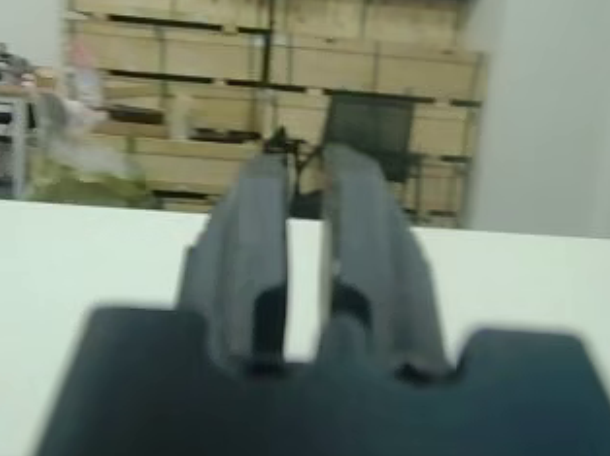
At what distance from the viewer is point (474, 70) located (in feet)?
8.401

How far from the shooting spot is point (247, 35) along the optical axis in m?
2.743

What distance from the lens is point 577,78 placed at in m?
2.433

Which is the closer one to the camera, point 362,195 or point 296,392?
point 296,392

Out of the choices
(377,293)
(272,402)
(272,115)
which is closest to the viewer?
(272,402)

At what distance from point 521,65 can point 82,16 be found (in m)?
2.038

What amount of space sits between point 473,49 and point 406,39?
30.7cm

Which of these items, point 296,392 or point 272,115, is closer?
point 296,392

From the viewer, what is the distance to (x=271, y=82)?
2.776m

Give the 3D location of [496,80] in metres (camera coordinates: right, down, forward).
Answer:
(0.836, -0.646, 2.487)

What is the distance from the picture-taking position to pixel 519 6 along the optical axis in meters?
2.363

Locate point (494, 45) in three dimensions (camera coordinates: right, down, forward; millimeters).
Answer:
(820, -792, 2463)

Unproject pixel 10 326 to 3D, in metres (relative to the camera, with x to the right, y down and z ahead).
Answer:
(-0.186, 0.063, 0.363)

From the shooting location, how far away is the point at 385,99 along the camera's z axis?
2520mm

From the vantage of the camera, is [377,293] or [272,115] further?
[272,115]

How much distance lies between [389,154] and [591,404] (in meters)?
2.502

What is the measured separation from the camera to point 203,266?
80 mm

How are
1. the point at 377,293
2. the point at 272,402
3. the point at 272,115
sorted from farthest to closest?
the point at 272,115 > the point at 377,293 > the point at 272,402

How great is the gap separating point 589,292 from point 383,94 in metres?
2.223

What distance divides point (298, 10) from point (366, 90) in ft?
1.676

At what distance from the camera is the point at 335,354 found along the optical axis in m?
0.061

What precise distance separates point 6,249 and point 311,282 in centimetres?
27.9

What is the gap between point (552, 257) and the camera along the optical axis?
60.5 centimetres
